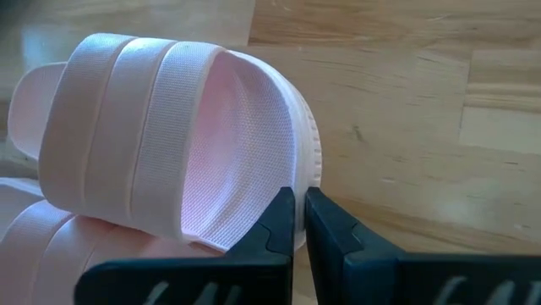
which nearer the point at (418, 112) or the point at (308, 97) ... the point at (418, 112)
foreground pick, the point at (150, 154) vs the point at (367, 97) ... the point at (150, 154)
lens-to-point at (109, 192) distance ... 0.117 m
